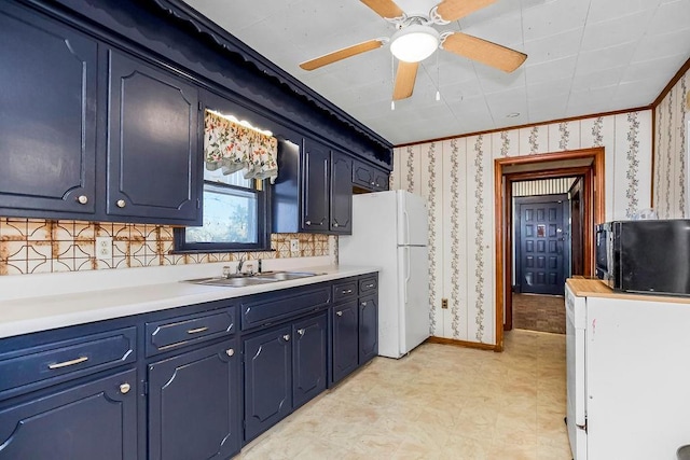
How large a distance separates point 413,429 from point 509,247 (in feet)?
10.1

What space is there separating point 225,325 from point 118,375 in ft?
1.73

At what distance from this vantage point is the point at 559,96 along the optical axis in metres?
2.94

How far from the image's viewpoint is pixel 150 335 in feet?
4.83

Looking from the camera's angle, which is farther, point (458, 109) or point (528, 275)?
point (528, 275)

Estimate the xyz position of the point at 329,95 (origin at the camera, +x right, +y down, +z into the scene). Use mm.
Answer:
(-128, -1101, 2875)

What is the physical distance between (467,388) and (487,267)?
1443 millimetres

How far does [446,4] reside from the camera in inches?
55.7

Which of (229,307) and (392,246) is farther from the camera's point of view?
(392,246)

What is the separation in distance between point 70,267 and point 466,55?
218cm

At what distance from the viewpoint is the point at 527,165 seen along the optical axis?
4242 millimetres

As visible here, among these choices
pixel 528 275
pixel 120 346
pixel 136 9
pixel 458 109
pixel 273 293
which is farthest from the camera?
pixel 528 275

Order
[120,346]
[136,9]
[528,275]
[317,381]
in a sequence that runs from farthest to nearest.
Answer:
[528,275] > [317,381] > [136,9] > [120,346]

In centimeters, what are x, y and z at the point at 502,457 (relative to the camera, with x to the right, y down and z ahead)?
(88, 127, 196)

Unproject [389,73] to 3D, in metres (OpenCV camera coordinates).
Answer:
(0.32, -1.11, 2.50)

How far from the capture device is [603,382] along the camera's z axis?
1.73 m

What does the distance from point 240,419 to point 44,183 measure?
1.45m

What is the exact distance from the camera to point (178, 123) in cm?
186

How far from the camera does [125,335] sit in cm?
138

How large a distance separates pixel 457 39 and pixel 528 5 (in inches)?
19.7

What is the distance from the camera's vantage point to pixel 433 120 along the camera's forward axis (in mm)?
3480

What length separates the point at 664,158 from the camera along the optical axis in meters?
2.82

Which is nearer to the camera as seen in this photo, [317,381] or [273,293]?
[273,293]
